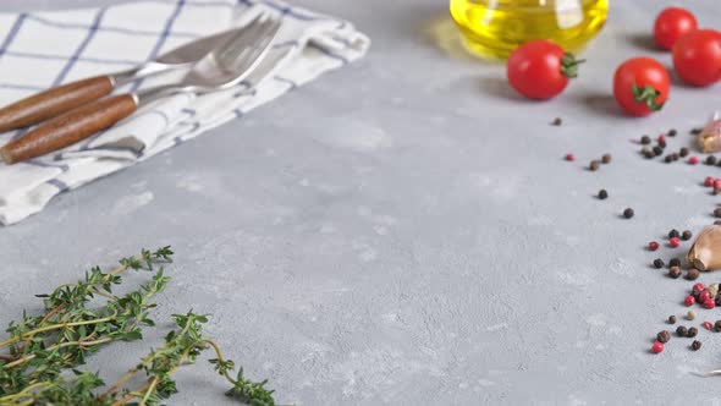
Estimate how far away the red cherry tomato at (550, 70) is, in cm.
93.2
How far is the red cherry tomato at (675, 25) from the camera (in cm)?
98.1
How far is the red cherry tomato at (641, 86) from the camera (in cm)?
91.8
